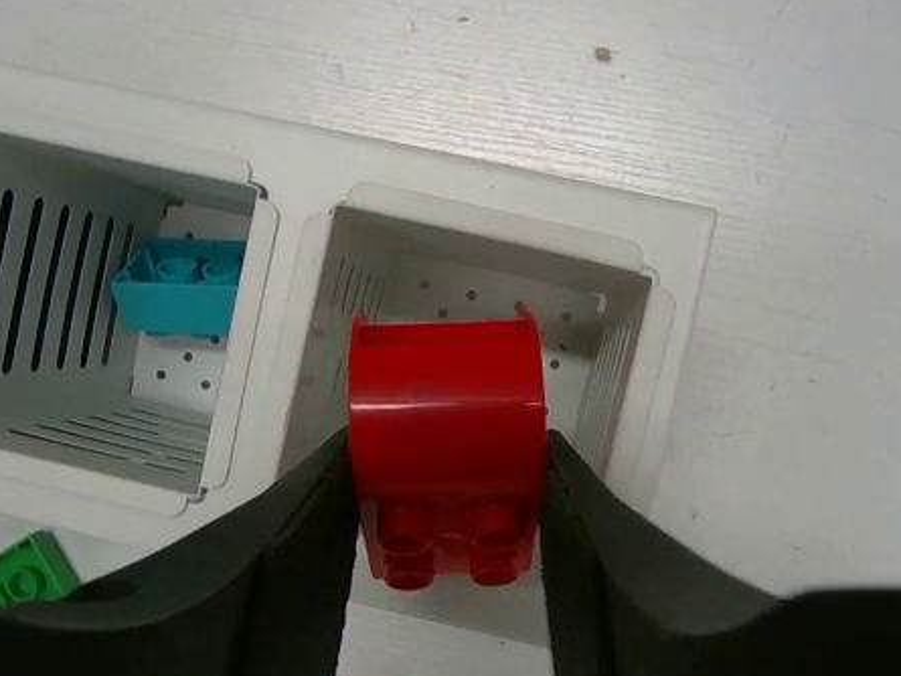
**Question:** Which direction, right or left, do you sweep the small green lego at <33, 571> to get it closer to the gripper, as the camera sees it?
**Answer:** Right

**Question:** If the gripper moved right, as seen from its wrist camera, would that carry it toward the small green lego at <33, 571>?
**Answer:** No

